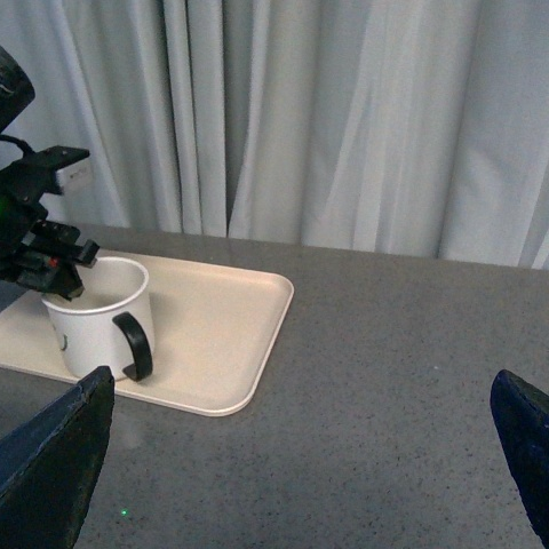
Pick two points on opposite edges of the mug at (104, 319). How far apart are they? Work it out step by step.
Real size ≈ 8.4 cm
Opposite edges: (52, 324), (152, 316)
Apparent size = √((152 − 52)² + (324 − 316)²) = 100 px
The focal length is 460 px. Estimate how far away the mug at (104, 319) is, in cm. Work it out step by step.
Distance from the camera = focal length × real size ÷ apparent size = 460 × 8.4 ÷ 100 = 38.6 cm
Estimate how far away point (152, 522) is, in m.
0.32
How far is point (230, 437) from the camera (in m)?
0.38
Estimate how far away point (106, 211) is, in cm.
71.6
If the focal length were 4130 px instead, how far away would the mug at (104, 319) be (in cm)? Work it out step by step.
Distance from the camera = focal length × real size ÷ apparent size = 4130 × 8.4 ÷ 100 = 346.9 cm
